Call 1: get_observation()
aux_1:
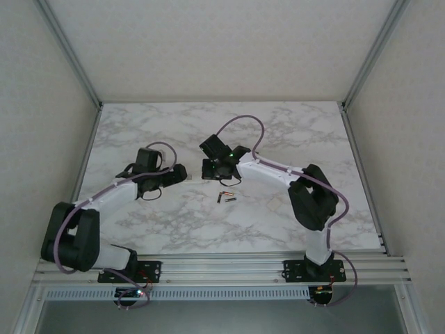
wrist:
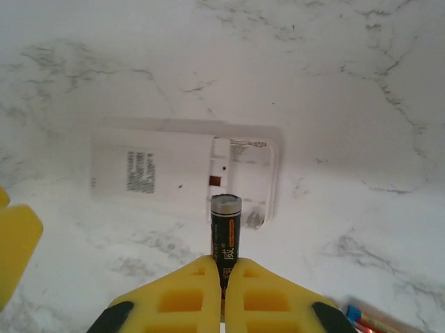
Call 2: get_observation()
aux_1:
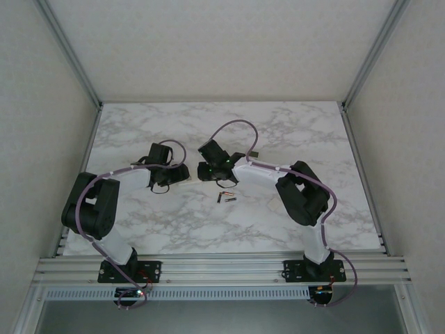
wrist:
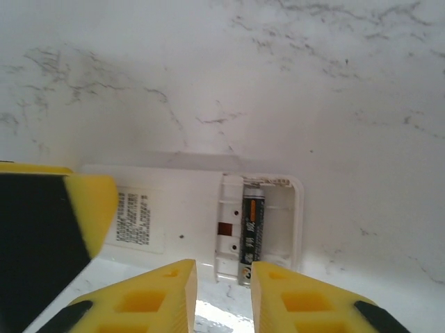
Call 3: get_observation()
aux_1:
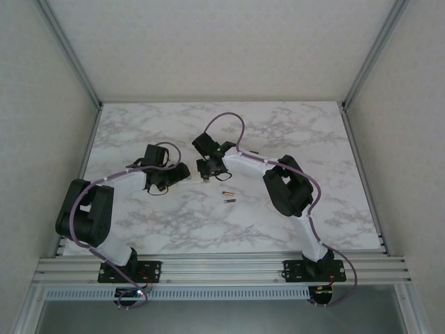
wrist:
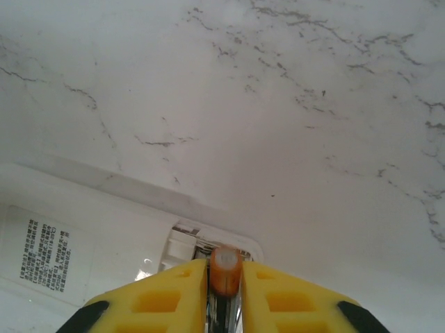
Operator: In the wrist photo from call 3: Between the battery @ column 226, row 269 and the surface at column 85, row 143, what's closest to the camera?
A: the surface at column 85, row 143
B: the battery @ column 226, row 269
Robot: B
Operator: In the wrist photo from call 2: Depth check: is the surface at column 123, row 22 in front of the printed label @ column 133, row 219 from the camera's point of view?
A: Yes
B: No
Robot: B
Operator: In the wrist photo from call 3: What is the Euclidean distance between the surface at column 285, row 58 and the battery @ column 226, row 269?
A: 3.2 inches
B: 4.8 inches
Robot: A
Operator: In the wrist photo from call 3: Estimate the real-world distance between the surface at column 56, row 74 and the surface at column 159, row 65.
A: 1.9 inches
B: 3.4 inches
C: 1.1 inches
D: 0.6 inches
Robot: A
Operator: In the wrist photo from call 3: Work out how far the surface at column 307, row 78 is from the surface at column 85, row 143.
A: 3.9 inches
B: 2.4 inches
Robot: A
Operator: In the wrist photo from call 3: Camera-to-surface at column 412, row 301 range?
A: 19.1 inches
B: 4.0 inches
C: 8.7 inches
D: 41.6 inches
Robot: B
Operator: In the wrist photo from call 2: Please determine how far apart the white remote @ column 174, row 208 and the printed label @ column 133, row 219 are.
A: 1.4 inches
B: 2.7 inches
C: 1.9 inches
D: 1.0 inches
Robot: D
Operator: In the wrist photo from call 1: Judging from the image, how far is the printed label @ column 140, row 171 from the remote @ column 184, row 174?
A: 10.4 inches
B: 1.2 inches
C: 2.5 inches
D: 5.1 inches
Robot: B
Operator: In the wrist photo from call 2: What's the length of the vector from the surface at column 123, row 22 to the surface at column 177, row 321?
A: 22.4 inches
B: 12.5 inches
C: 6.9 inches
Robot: C
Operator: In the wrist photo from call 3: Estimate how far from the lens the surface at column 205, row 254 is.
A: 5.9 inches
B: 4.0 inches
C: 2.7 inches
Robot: B
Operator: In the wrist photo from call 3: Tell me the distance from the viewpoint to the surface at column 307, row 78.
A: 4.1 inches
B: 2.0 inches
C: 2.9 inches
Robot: A
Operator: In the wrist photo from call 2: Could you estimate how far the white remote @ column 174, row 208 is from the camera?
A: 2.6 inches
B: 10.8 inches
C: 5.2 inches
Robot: C
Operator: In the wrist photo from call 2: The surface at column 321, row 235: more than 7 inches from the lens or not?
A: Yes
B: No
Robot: B
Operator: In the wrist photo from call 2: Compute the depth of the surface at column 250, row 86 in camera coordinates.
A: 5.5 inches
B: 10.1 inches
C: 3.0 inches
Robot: A
